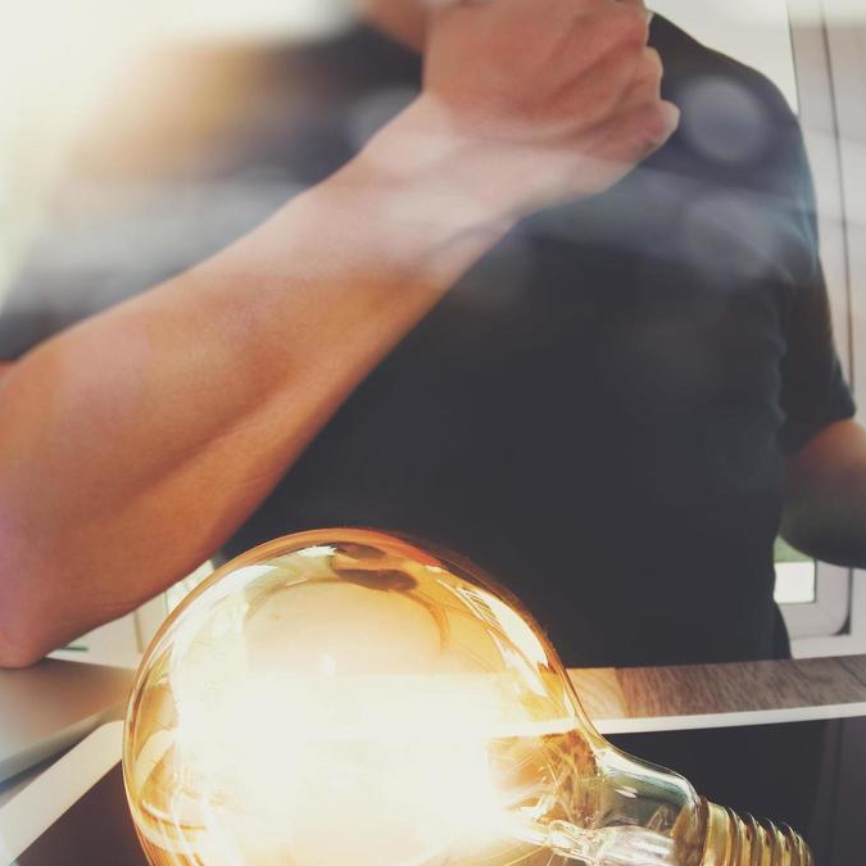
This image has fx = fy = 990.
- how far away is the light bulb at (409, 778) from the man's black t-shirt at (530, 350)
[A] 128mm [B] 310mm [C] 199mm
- [B]
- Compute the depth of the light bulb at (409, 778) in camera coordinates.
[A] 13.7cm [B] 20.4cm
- [B]
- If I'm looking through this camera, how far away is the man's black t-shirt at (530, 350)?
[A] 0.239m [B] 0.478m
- [B]
